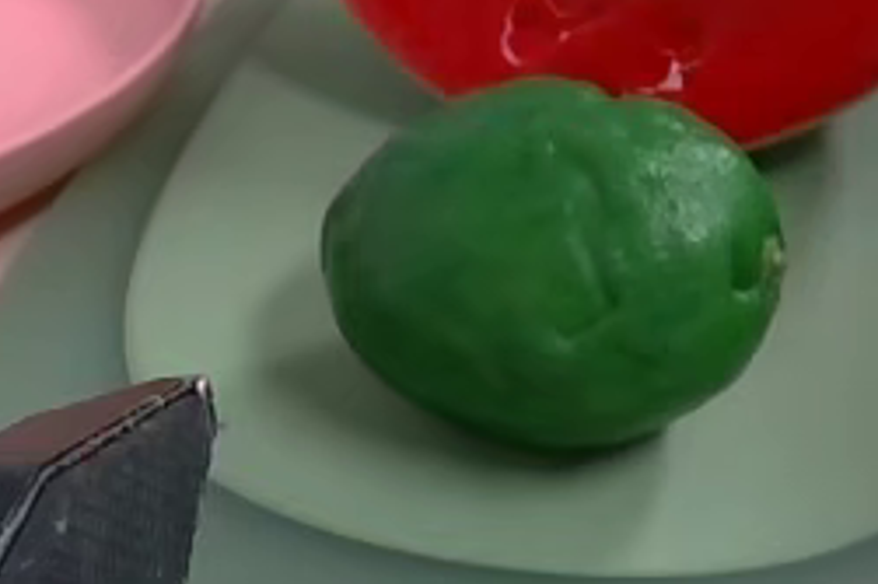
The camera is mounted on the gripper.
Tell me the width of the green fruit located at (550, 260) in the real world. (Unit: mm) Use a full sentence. The real-world width of the green fruit located at (550, 260) is close to 67 millimetres.
